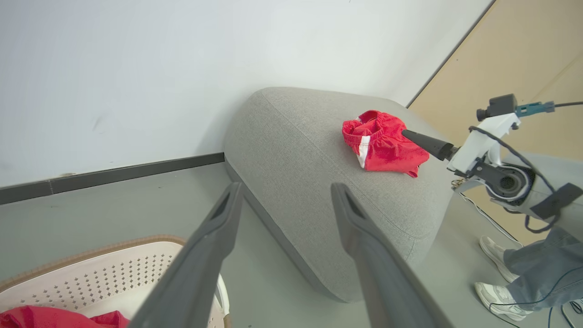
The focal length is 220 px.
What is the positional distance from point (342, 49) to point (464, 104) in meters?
1.206

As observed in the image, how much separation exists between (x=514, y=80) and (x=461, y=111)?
32.0cm

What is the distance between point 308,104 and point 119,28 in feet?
1.287

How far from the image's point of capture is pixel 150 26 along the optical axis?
376 millimetres

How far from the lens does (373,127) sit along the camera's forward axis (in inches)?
19.05

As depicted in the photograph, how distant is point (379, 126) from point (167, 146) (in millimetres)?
535

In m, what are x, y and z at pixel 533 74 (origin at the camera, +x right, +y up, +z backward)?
(1.396, 0.480, -1.196)

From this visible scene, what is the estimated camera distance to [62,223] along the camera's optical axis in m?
0.434

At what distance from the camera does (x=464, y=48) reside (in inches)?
54.73

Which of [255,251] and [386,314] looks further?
[255,251]

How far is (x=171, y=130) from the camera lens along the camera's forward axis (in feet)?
1.860

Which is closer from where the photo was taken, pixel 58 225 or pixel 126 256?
pixel 126 256

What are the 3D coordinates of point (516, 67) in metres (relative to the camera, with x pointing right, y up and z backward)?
(1.334, 0.536, -1.241)

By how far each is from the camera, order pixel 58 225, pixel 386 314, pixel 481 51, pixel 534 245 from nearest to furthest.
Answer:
pixel 386 314 → pixel 58 225 → pixel 534 245 → pixel 481 51

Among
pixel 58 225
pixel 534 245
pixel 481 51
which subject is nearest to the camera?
pixel 58 225

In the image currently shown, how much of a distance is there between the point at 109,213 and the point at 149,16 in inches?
16.70

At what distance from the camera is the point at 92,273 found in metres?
0.319

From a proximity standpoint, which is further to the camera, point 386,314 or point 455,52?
point 455,52

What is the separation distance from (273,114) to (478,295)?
3.444 feet

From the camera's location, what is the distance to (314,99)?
1.959 feet

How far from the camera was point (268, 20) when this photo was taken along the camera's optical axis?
1.664ft

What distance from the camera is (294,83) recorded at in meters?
0.726

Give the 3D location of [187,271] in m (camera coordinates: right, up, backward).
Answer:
(-0.029, -0.032, -0.063)
